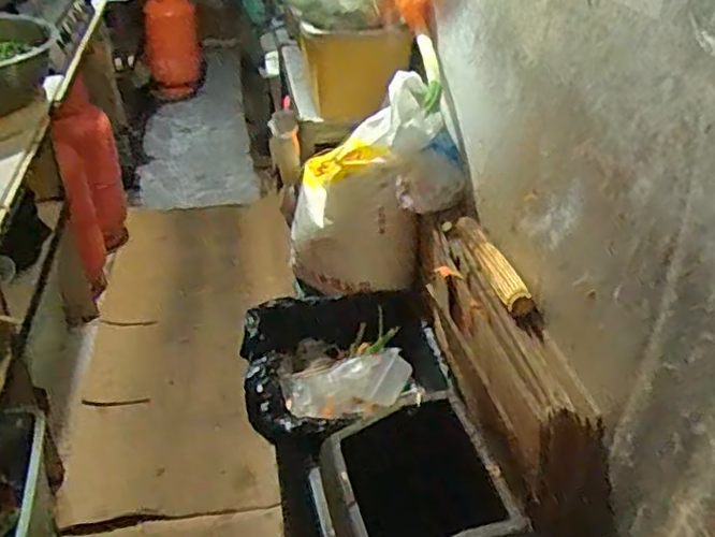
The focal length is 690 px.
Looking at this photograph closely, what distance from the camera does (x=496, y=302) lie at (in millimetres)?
1209

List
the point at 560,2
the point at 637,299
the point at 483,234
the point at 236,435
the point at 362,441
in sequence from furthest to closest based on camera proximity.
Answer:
the point at 236,435 → the point at 483,234 → the point at 362,441 → the point at 560,2 → the point at 637,299

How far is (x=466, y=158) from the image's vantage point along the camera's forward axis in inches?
55.80

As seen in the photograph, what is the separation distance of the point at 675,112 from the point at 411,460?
680mm

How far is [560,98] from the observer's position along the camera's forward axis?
1.037 metres

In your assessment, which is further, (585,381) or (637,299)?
(585,381)

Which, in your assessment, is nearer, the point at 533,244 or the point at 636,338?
the point at 636,338

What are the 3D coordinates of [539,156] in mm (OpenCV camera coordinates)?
(295, -182, 1124)

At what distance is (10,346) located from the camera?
56.92 inches

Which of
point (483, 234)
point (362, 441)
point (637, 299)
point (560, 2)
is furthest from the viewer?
point (483, 234)

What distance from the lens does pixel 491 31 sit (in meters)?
1.246

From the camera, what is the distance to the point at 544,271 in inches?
44.37

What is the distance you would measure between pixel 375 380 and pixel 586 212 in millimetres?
612

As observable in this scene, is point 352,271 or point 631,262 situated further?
point 352,271

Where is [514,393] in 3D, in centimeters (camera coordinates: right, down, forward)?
(25.3, 20.1, 111.3)

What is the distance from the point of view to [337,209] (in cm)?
159.4

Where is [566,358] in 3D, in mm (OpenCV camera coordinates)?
(322, 138, 1069)

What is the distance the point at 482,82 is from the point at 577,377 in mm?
585

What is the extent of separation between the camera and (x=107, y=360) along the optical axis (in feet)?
6.924

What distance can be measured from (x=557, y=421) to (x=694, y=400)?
0.285 m

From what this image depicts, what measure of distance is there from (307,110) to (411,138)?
0.925m

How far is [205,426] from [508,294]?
99.3 centimetres

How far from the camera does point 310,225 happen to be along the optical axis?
1.644m
